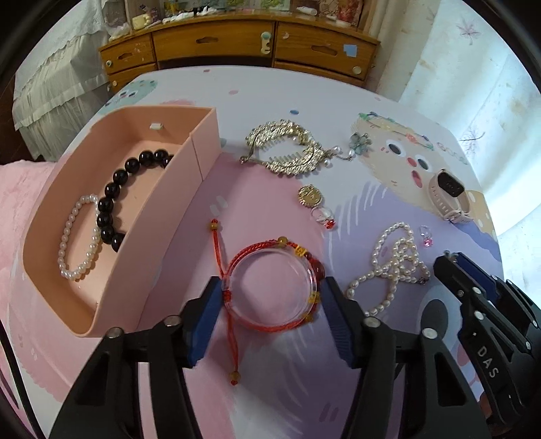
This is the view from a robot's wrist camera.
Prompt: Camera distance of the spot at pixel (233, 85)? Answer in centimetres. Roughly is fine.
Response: 24 centimetres.

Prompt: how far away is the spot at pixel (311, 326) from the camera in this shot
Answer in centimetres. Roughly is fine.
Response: 12 centimetres.

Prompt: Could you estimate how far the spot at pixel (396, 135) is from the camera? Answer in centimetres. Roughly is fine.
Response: 22 centimetres.

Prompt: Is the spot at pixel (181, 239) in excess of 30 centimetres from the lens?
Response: No.

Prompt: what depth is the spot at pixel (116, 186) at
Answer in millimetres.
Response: 143 millimetres.

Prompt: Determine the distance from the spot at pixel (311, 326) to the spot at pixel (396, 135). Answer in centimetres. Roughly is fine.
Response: 25 centimetres.

